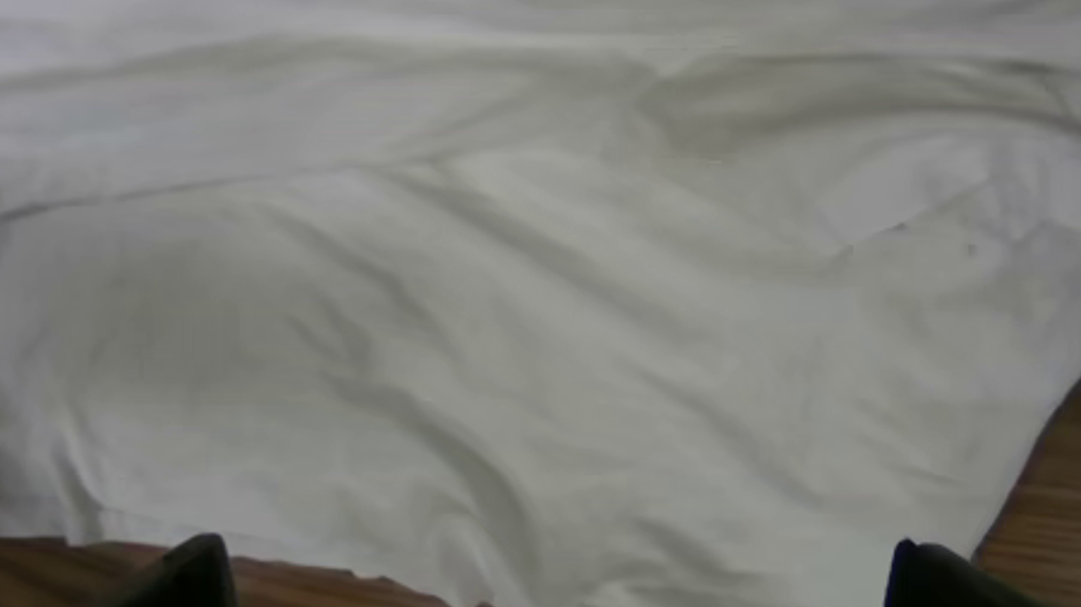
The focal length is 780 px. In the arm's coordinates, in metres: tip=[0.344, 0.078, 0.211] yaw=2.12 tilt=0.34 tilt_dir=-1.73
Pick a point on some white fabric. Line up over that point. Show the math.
White fabric: pixel (523, 236)
Spot straight below the gripper: (729, 267)
Gap right in the picture ≈ -0.086 m
Gap up in the picture ≈ 0.008 m
Picture right, in the arm's axes = (cos(yaw), sin(yaw)) = (cos(2.12), sin(2.12)) = (-0.522, 0.853)
Picture up, in the arm's axes = (-sin(yaw), cos(yaw)) = (-0.853, -0.522)
Move = gap right × picture right + gap up × picture up = -0.086 × (-0.522, 0.853) + 0.008 × (-0.853, -0.522) = (0.038, -0.078) m
Target = tip + move = (0.344, 0.078) + (0.038, -0.078) = (0.382, 0.000) m
Distance to move = √(0.038² + (-0.078)²) = 0.087 m
Already lined up (within 0.02 m)? 0.087 ≥ 0.02, so no
